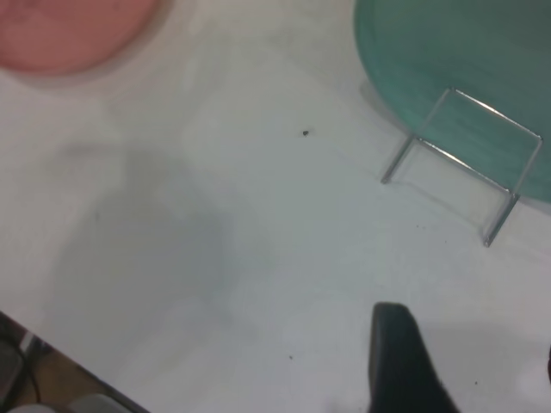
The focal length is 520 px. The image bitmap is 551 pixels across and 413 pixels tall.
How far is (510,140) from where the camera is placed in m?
0.362

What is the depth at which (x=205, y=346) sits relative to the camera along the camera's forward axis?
39.0 centimetres

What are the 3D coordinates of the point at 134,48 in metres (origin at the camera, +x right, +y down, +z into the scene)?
(-0.120, -0.143, 0.465)

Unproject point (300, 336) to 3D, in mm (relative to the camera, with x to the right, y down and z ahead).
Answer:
(21, 91, 380)

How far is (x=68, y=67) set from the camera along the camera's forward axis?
46.8 centimetres

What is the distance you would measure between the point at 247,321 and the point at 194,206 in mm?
101

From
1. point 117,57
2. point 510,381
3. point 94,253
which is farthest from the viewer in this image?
point 117,57

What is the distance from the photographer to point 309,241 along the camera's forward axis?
1.300 feet

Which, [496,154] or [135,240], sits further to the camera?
[135,240]

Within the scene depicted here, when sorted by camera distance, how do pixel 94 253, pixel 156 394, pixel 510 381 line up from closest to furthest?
pixel 510 381 → pixel 156 394 → pixel 94 253

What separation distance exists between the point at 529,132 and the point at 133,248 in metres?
0.301

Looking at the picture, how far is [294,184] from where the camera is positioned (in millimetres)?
410

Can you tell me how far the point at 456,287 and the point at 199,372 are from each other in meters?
0.195

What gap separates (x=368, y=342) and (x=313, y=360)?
0.041 m

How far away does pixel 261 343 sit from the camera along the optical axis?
1.258 feet

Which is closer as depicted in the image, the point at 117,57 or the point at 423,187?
the point at 423,187

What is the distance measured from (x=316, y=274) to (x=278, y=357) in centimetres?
6.6

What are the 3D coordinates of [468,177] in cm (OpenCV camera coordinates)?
(14.6, -2.5, 38.8)

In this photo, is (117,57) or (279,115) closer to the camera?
(279,115)

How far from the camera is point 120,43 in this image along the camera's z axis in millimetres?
467

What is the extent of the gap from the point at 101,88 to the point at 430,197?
29.3cm

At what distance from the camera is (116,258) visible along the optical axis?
41.9cm

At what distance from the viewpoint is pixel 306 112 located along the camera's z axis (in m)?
0.423
